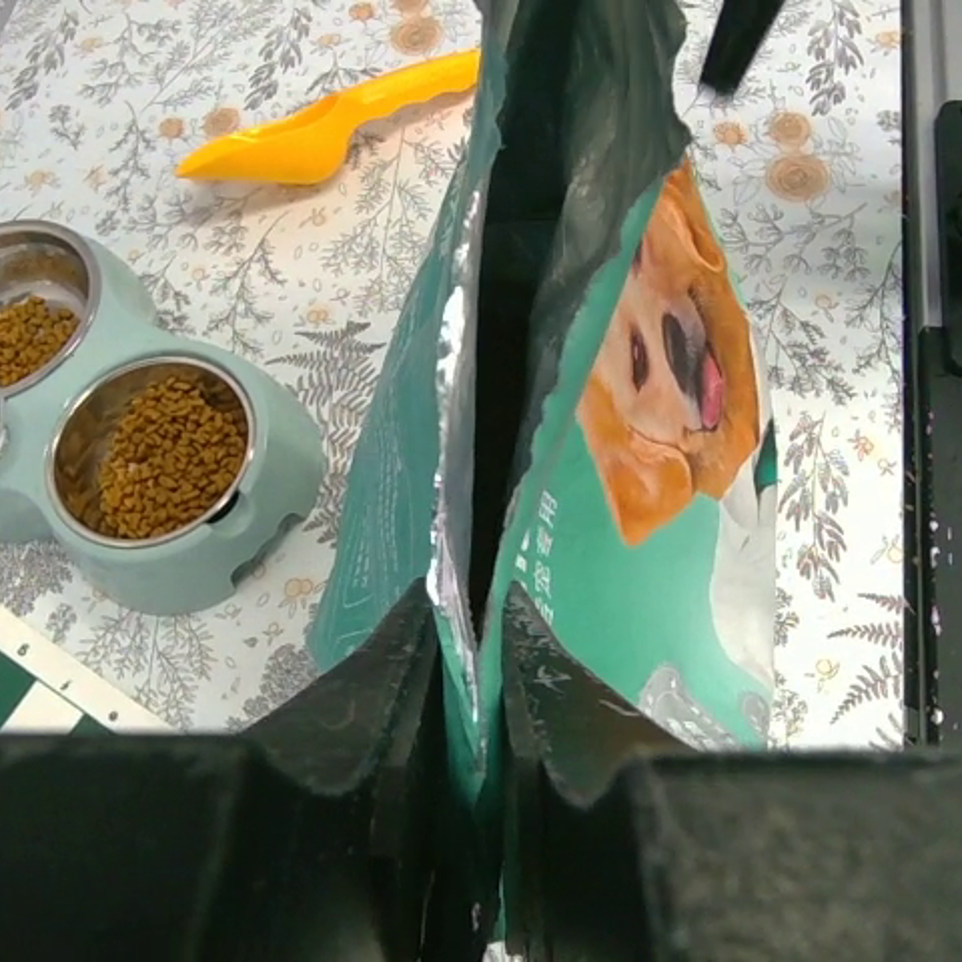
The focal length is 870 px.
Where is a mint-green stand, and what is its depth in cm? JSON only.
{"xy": [177, 576], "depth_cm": 46.4}
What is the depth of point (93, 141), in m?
0.650
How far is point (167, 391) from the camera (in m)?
0.508
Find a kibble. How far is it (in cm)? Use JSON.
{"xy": [171, 465], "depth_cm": 49.6}
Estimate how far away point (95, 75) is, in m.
0.677
